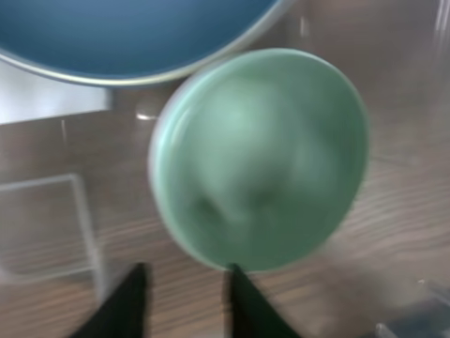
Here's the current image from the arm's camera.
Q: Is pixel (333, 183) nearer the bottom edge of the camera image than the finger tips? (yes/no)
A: No.
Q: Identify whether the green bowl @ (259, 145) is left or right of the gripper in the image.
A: Right for the green bowl @ (259, 145).
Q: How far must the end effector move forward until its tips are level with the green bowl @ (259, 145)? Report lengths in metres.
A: Approximately 0.122 metres.
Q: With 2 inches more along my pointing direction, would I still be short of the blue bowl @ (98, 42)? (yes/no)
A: Yes.
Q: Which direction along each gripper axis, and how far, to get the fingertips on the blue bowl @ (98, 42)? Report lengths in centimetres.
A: Move 4.9 centimetres to the left, 6.2 centimetres up and 10.6 centimetres forward.
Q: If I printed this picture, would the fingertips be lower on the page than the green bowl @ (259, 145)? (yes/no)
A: Yes.
